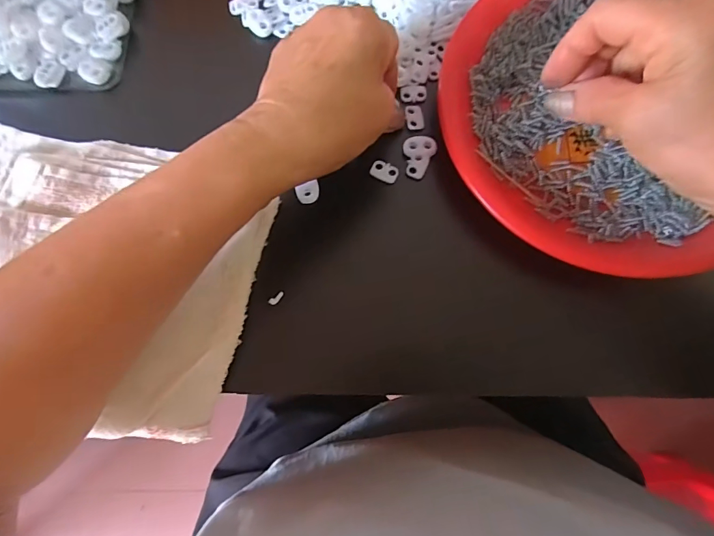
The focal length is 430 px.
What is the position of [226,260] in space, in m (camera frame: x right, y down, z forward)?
(-0.078, -0.004, 0.259)

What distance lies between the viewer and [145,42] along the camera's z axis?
34.9cm

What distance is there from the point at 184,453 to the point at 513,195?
41.84 inches

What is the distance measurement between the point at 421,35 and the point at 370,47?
0.121m

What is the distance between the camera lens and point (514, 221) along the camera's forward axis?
0.266 metres

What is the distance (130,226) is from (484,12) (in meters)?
0.267

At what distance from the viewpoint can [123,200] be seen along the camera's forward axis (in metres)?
0.193

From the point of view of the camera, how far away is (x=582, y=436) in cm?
45.2

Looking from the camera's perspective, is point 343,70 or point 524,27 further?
point 524,27

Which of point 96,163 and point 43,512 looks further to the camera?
point 43,512

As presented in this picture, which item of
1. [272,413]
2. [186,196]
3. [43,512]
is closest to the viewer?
[186,196]

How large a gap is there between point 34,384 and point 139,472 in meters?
0.992

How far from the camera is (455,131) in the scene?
0.914ft

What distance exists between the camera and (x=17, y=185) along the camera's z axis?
280 mm

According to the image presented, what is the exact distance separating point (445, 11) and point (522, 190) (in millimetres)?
146

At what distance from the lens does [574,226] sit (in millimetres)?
276

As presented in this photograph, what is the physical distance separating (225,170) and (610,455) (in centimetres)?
45.7

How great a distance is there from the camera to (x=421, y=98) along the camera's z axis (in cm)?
31.3

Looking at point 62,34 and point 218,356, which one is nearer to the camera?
point 218,356

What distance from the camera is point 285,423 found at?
41.7 centimetres

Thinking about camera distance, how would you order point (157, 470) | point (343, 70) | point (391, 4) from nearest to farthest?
point (343, 70) → point (391, 4) → point (157, 470)

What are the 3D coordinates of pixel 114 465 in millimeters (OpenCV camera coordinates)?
(-567, 461, 999)

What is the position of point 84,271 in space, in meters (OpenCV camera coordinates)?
(-0.115, 0.001, 0.181)
